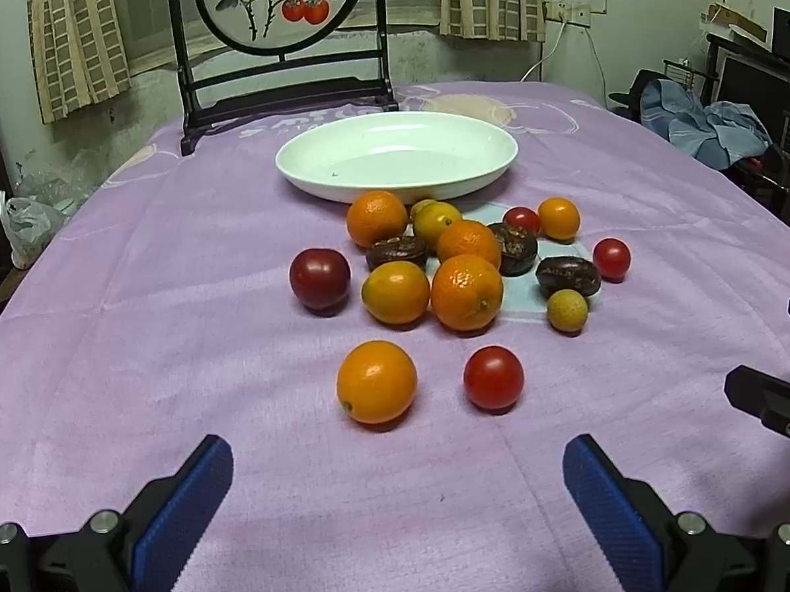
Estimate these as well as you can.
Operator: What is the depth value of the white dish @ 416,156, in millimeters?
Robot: 441 millimeters
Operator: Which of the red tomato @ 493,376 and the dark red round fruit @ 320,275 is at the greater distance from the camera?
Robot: the dark red round fruit
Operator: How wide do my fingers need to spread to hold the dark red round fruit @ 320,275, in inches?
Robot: 1.4 inches
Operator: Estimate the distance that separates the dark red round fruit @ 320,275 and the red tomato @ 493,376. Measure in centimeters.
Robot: 11.8 centimeters
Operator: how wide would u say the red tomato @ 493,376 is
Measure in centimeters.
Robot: 2.9 centimeters
